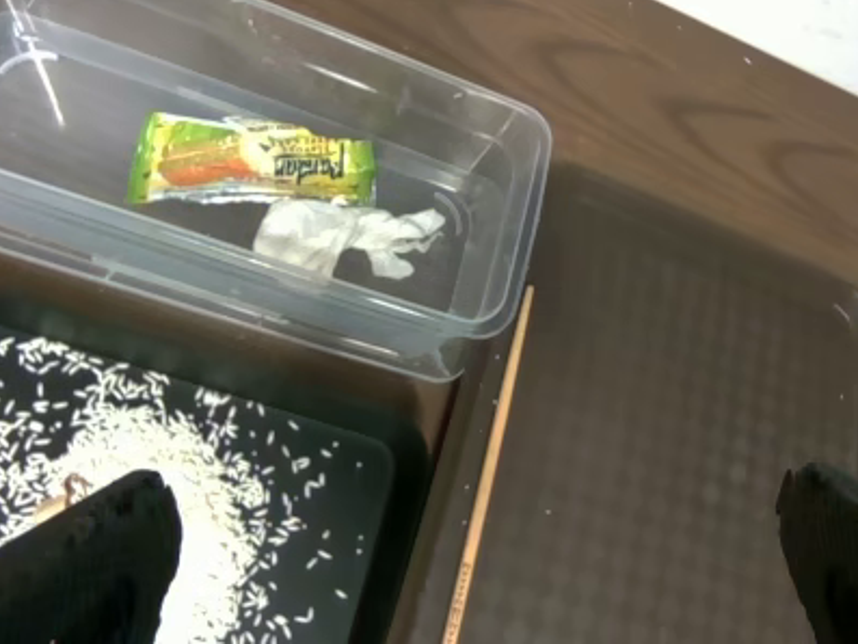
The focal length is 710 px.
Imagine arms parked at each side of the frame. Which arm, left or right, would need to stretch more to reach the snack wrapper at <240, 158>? right
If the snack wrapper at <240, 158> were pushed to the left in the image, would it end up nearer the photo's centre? no
